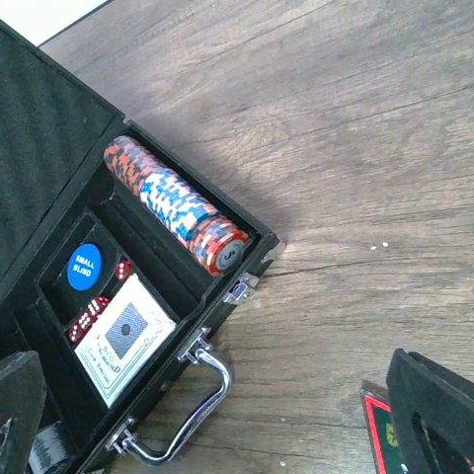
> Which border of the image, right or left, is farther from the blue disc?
right
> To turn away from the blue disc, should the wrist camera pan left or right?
right
